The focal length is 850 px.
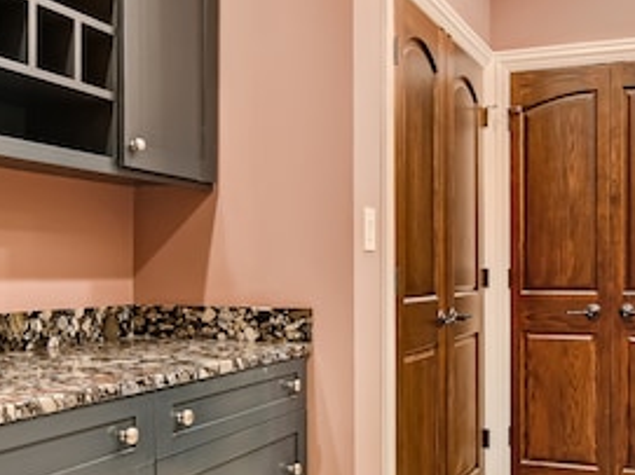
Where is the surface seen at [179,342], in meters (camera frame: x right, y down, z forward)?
(-0.40, 0.31, 2.48)

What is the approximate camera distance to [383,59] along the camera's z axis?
2630mm

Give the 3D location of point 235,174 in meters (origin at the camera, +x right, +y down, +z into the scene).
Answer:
(-0.24, -0.19, 2.58)

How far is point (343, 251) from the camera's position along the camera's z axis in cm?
239

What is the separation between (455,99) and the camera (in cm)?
344

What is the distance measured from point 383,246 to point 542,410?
1.70 meters

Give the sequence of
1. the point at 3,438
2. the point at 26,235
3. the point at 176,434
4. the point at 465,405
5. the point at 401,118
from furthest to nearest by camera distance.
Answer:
1. the point at 465,405
2. the point at 401,118
3. the point at 26,235
4. the point at 176,434
5. the point at 3,438

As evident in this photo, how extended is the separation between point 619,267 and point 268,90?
198 cm

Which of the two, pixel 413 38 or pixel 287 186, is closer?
pixel 287 186

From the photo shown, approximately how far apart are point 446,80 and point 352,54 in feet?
3.22

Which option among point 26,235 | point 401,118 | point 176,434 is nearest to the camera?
point 176,434

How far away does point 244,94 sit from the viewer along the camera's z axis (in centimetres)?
257

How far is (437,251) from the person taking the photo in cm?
314

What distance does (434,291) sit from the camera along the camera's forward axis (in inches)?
122

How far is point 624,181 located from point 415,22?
135cm

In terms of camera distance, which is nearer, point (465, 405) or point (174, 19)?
point (174, 19)

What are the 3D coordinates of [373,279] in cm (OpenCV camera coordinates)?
(17, 13, 251)

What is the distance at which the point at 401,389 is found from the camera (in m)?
2.74

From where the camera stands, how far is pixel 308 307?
2433 mm

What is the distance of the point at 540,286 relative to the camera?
3852 mm

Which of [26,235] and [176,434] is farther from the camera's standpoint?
[26,235]

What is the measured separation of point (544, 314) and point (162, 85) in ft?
7.27

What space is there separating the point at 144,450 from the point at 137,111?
3.12 ft
